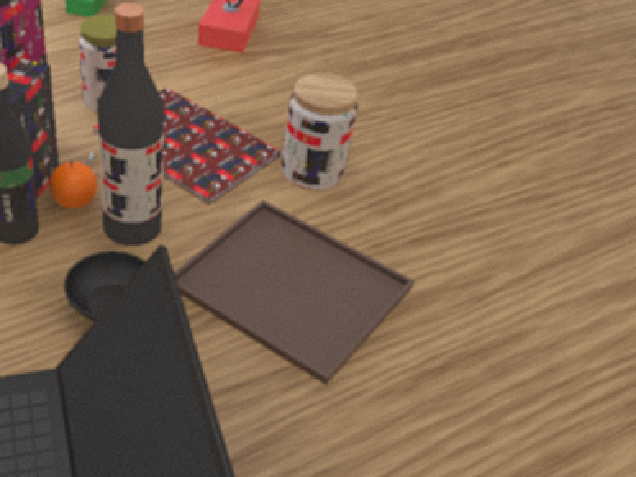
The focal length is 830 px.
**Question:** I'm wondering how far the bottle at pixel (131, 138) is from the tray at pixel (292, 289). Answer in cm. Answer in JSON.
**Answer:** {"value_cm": 26.5}

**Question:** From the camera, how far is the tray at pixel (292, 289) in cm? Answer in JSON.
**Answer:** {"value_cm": 101.1}

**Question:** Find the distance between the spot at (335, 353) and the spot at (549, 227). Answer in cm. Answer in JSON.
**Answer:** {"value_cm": 40.0}

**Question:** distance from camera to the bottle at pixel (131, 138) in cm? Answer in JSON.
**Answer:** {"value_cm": 92.0}

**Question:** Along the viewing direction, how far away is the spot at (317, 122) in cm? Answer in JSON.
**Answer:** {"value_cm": 108.4}

